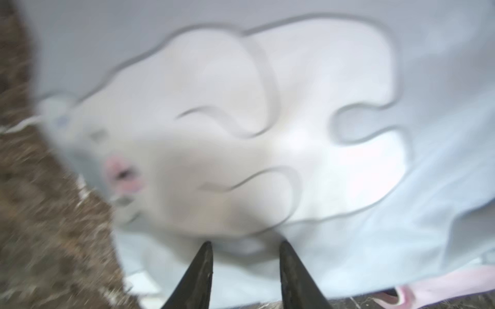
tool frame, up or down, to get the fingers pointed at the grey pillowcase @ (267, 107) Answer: up
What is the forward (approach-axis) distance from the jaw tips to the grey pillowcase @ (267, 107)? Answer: 0.9 in
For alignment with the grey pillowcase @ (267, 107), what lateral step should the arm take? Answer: 0.4 in right
